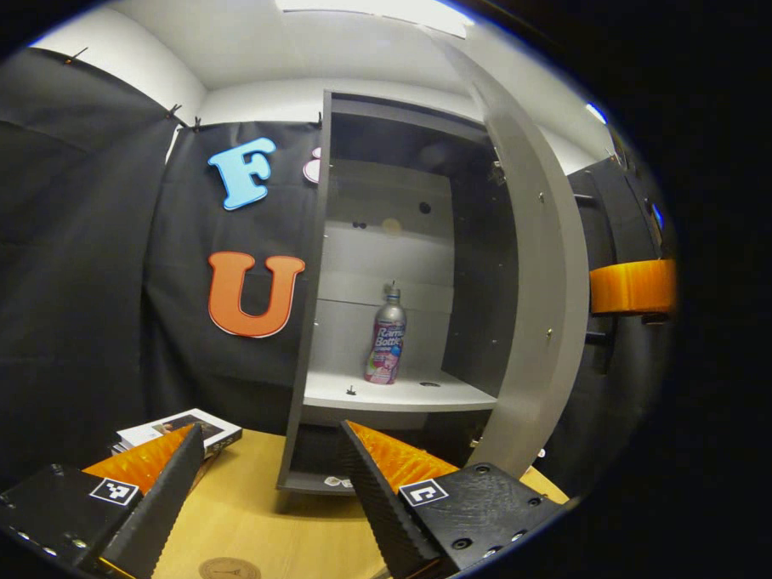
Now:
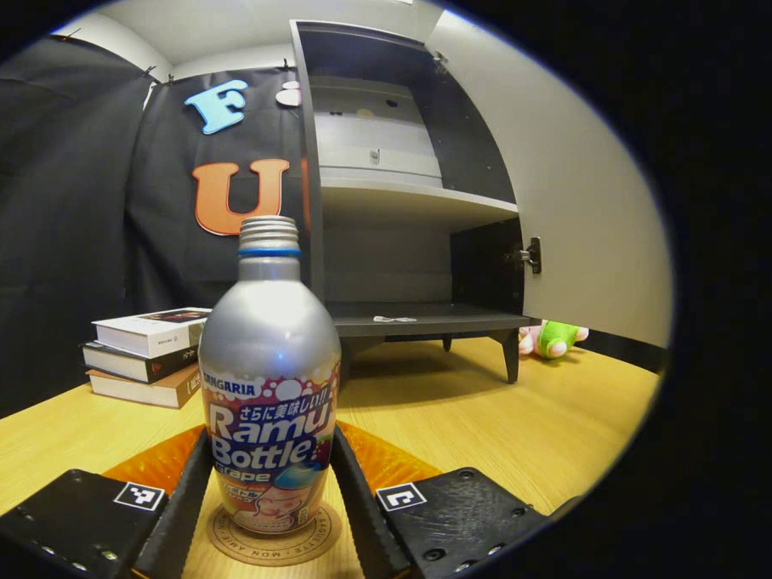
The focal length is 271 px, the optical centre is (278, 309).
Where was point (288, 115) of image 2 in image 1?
[313, 196]
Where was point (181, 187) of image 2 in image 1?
[198, 272]
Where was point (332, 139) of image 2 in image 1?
[346, 262]
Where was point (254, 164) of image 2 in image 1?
[270, 260]
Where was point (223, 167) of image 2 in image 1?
[239, 258]
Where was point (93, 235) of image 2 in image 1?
[110, 317]
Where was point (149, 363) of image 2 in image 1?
hidden
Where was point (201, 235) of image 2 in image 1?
[213, 329]
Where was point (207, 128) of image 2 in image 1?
[227, 202]
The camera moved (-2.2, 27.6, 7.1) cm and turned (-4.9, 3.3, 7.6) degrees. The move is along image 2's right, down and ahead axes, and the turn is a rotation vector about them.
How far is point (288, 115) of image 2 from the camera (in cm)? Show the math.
In image 1: (313, 196)
Lens distortion: too large to triangulate
Depth ~ 71.9 cm
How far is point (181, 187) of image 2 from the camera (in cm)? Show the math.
In image 1: (198, 272)
Lens distortion: too large to triangulate
Depth ~ 75.2 cm
